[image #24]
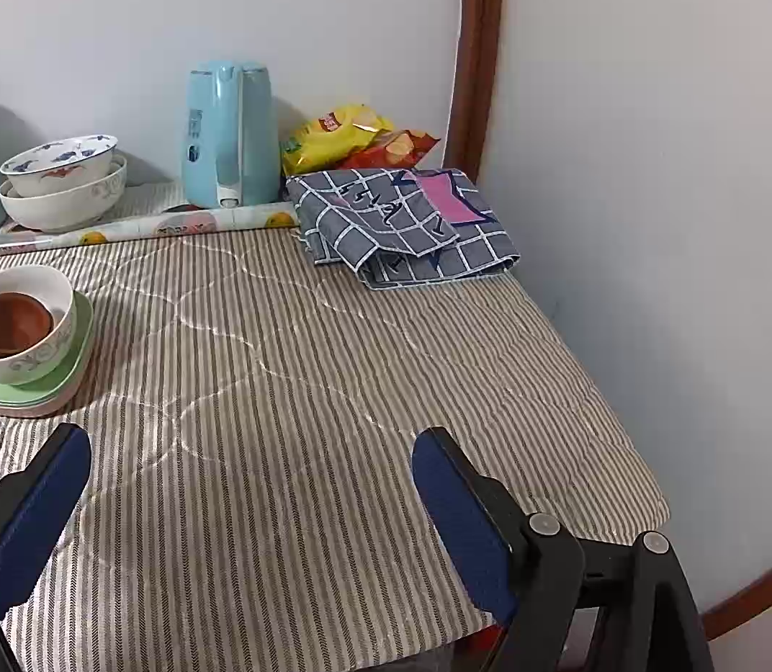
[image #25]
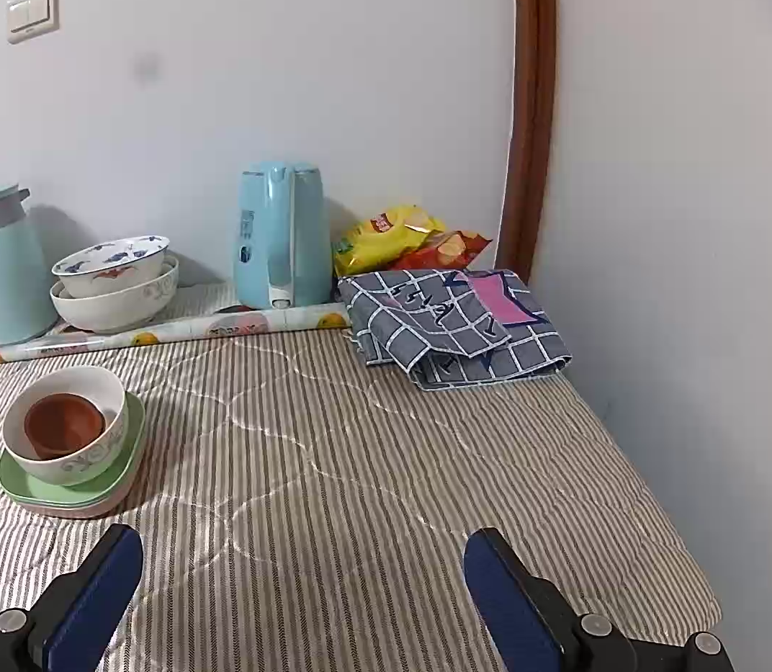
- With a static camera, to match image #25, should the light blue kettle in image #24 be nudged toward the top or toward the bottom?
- Toward the bottom.
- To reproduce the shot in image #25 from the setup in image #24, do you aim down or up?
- Up.
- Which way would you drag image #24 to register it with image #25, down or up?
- Down.
